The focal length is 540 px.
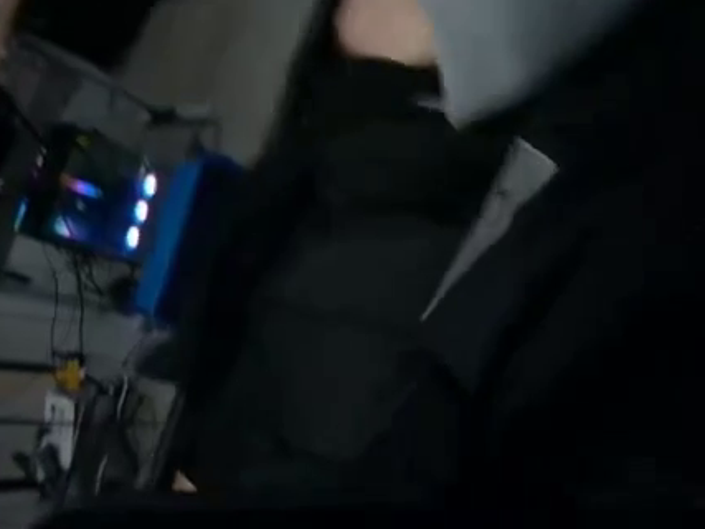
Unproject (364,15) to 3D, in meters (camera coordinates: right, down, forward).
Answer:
(0.013, -0.236, 0.517)

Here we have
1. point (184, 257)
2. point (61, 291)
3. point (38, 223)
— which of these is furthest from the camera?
point (61, 291)

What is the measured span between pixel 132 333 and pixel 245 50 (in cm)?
144.3

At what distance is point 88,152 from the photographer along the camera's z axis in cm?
243.9

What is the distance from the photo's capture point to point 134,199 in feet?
8.496

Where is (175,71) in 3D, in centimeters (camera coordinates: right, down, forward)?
(-96.0, -106.0, 312.9)

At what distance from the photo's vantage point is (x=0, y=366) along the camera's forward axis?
2.485 metres

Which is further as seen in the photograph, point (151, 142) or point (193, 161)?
point (151, 142)

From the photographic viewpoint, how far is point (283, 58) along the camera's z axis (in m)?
2.436

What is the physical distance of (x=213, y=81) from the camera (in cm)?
279.7

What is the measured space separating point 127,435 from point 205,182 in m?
1.499

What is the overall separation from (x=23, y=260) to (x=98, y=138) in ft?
2.227

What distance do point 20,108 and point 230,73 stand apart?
89.6 centimetres

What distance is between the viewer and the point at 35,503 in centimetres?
261.7

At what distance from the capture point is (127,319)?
8.840 ft

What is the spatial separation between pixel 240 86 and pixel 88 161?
736 mm

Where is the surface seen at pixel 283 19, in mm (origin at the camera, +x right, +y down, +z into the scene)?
(-307, -1120, 2536)

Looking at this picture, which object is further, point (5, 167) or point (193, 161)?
point (5, 167)

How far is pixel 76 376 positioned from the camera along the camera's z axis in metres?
2.451

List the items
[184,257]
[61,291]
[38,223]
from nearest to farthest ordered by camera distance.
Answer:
[184,257] < [38,223] < [61,291]

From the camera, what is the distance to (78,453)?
244.8cm

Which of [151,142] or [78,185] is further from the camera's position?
[151,142]

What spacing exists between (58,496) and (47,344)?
2.343 ft
